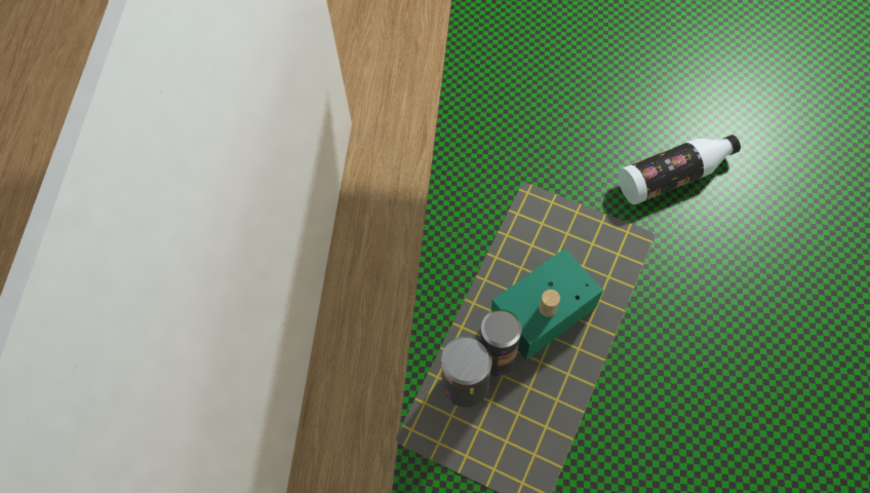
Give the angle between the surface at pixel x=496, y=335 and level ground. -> 1°.
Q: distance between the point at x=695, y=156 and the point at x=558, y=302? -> 35.6 cm.
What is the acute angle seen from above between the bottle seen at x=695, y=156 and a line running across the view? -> 23°.
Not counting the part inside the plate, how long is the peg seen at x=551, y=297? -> 4.0 cm.
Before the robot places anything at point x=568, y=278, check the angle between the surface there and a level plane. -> 0°.
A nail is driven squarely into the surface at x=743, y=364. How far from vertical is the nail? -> 0°.
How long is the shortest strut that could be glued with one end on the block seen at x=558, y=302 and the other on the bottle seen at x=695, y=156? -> 15.9 cm.
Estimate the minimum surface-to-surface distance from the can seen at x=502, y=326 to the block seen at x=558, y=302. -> 0.6 cm.
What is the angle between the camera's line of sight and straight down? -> 26°.
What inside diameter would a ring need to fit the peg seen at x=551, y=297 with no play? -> 2.5 cm.
